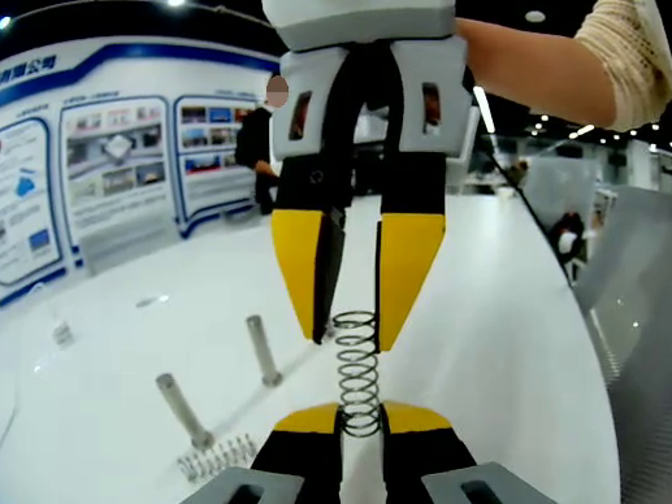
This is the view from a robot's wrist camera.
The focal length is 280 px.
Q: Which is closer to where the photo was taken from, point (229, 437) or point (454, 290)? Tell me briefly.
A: Point (229, 437) is closest.
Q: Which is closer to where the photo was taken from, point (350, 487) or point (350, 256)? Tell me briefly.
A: Point (350, 487) is closest.
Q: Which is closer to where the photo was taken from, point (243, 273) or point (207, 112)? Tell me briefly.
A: Point (243, 273) is closest.
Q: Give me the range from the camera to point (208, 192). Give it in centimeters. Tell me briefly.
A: Point (208, 192) sits about 218.4 cm away.
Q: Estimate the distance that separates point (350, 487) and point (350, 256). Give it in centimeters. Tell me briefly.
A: roughly 41.9 cm
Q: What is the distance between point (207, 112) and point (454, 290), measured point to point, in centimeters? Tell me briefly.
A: That's roughly 252.2 cm.
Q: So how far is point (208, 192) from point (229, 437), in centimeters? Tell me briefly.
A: Somewhere around 237.7 cm.
